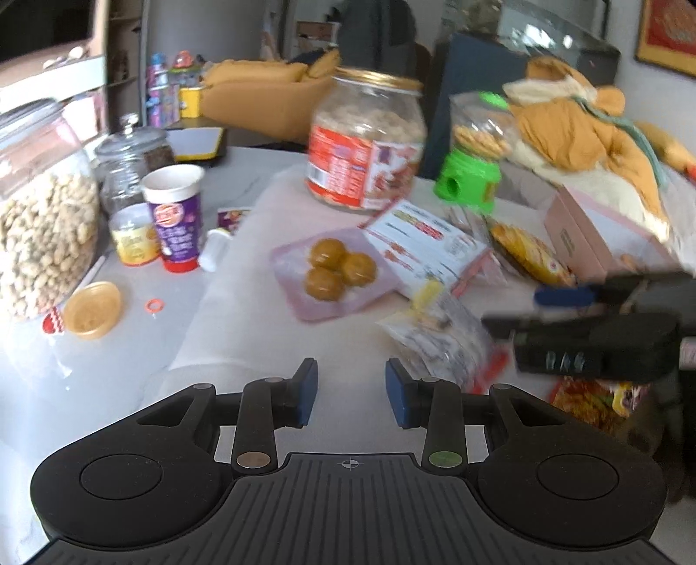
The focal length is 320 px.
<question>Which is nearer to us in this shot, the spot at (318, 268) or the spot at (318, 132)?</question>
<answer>The spot at (318, 268).</answer>
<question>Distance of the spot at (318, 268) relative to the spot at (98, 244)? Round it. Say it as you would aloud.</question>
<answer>Fifteen inches.</answer>
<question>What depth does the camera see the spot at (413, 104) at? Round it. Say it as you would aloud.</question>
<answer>Eleven inches.</answer>
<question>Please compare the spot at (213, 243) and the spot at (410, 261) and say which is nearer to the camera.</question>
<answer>The spot at (410, 261).</answer>
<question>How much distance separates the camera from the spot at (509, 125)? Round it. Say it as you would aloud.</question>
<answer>Thirteen inches.</answer>
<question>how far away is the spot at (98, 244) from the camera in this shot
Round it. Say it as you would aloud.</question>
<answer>Fifteen inches.</answer>
